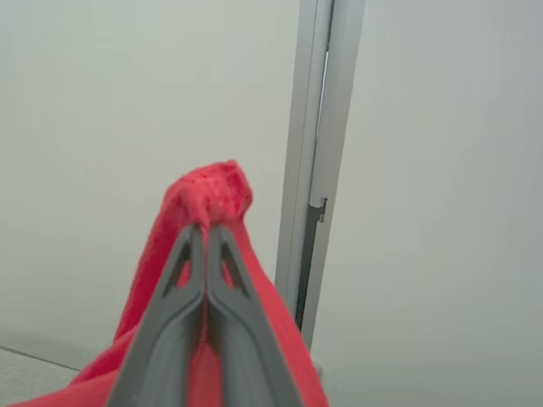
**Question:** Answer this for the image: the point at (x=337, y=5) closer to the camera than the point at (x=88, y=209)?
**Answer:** yes

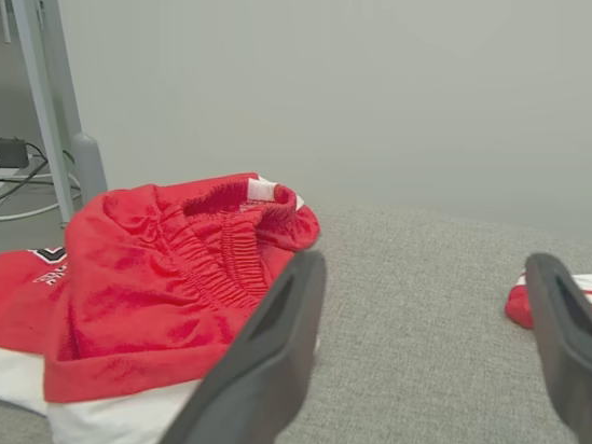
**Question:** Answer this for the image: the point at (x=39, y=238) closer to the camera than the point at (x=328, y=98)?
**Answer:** no

